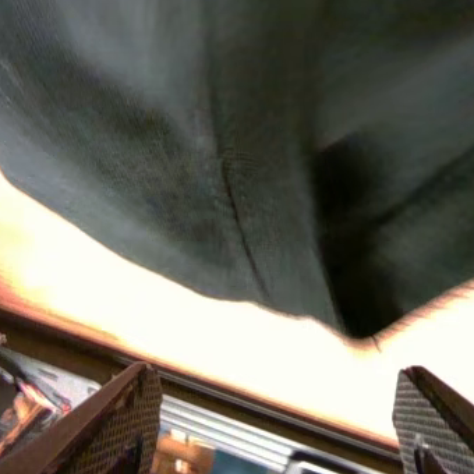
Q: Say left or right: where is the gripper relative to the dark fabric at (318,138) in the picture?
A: Left
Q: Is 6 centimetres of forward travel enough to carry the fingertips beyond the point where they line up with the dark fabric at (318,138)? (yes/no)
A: No
